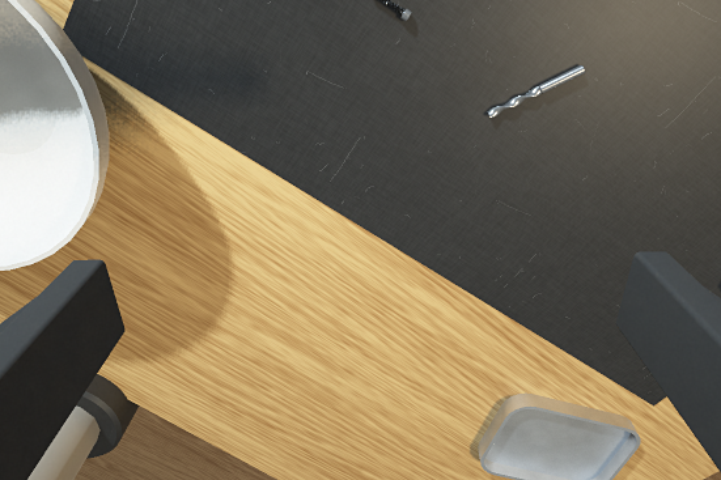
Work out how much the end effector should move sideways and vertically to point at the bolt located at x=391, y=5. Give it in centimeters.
1.4 to the right; 4.4 up

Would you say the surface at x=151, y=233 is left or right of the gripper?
left

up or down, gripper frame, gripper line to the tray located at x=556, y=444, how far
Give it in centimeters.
31.4 down

